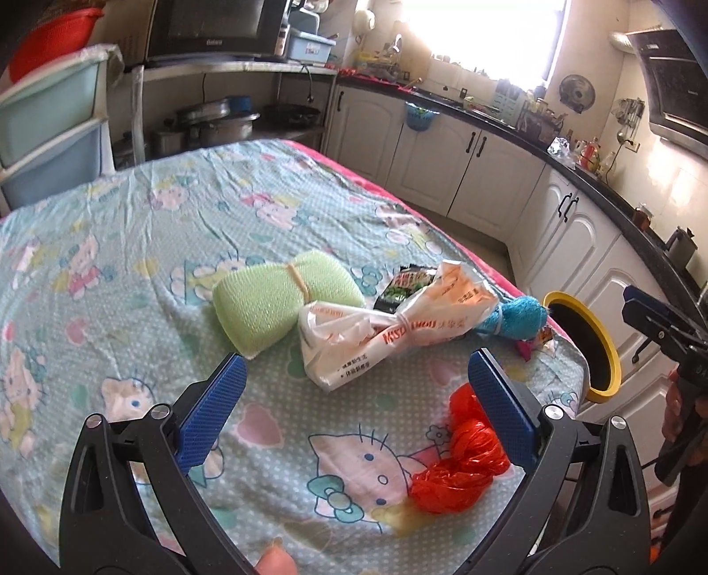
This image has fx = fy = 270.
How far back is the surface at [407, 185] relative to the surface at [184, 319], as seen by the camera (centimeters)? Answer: Approximately 131.5 centimeters.
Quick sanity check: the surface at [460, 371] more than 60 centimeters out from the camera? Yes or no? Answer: No.
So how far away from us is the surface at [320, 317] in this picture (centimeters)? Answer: 20.7 centimeters from the camera.
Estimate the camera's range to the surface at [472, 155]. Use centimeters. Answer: Roughly 127.2 centimeters from the viewpoint.
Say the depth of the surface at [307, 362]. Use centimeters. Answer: 18.8 centimeters or so.
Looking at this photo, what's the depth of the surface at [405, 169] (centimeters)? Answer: The surface at [405, 169] sits about 146.1 centimeters away.
